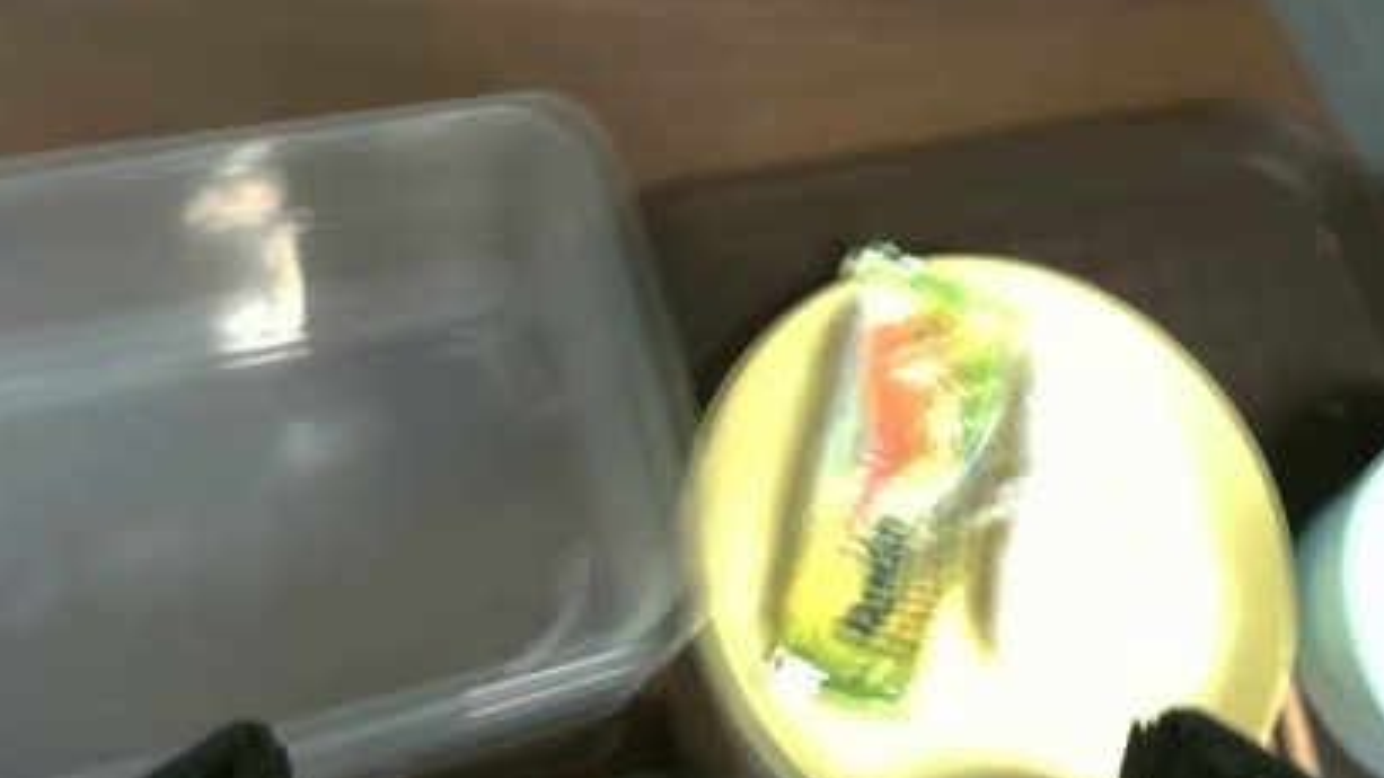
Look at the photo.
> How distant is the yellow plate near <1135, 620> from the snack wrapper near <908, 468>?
My estimate is 3.5 in.
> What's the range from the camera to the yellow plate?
Somewhere near 13.5 in.
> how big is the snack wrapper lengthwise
It's about 5.1 in long.
